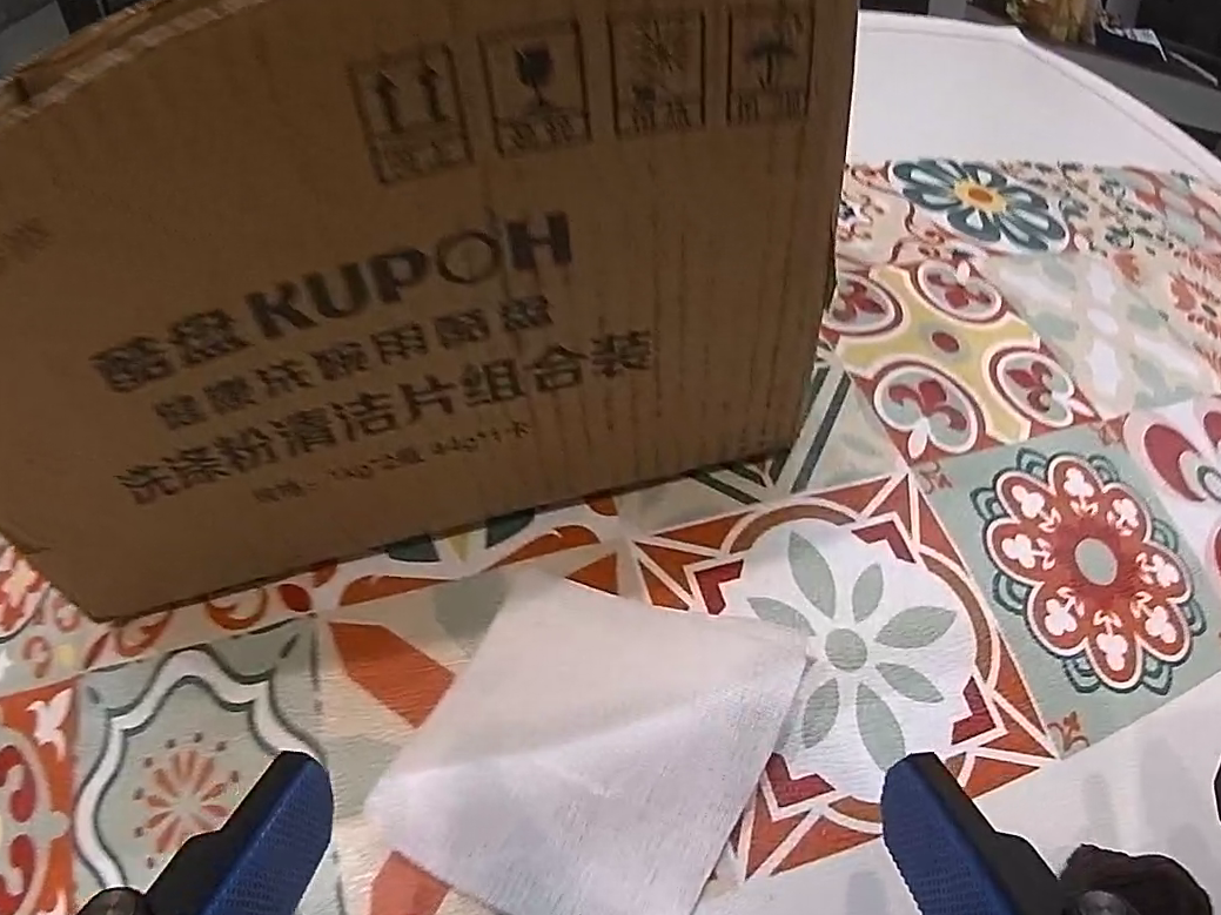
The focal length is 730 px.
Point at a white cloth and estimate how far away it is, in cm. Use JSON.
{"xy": [578, 781], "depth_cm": 16.0}
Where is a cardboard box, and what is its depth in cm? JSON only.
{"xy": [441, 214], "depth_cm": 12.0}
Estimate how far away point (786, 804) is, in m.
0.161
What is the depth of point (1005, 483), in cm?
20.6
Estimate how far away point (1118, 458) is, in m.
0.208
